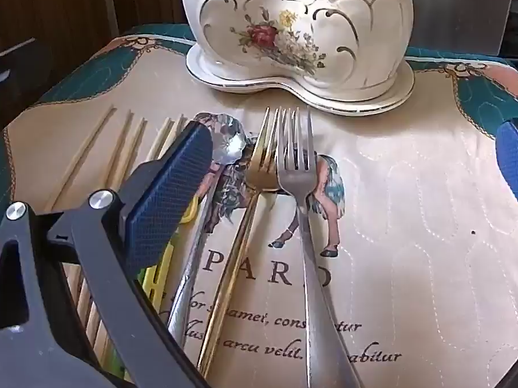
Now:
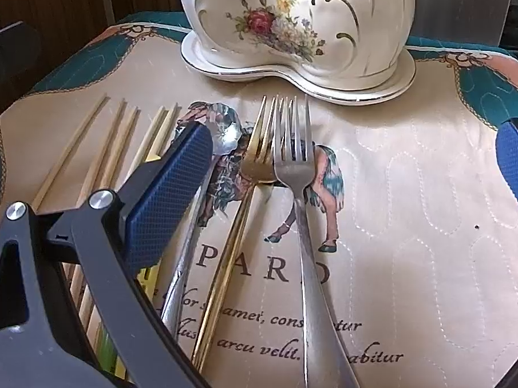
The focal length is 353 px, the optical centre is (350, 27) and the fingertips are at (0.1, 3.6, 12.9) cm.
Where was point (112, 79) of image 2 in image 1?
[118, 90]
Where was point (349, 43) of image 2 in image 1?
[349, 56]
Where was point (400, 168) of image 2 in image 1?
[399, 176]
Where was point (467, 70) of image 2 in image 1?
[466, 80]
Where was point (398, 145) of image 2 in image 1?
[397, 154]
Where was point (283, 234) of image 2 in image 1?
[287, 239]
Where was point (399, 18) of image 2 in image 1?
[398, 32]
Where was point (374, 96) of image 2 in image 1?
[374, 107]
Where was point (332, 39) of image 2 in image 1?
[333, 52]
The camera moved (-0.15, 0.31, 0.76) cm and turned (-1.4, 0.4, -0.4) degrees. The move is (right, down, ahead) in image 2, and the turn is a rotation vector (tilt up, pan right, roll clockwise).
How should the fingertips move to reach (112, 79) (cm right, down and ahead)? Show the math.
In image 1: (118, 90)
Lens distortion: too large to triangulate
Depth by eye ~ 24.3 cm
Right of the camera ~ -19.8 cm
Down from the camera ~ 4.3 cm
Offset = (right, down, depth) - fingertips = (-19.8, 4.3, 24.3) - (0.1, 3.6, 12.9) = (-19.9, 0.7, 11.4) cm
Is that point where the fingertips would close? no
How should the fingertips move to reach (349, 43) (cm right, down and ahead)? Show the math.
In image 1: (349, 56)
Lens distortion: small
With the camera's turn undone = (349, 56) rotated by (1.4, -0.4, 0.4) degrees = (346, 47)
Parallax in y = 47 - 43 = 4 px, too small to triangulate
Depth by eye ~ 20.8 cm
Right of the camera = (x - centre x) * depth / focal length = (349 - 350) * 20.8 / 353 = -0.1 cm
Down from the camera = (y - centre y) * depth / focal length = (43 - 27) * 20.8 / 353 = 0.9 cm
Offset = (right, down, depth) - fingertips = (-0.1, 0.9, 20.8) - (0.1, 3.6, 12.9) = (-0.2, -2.7, 7.9) cm
Is that point where the fingertips would close? no
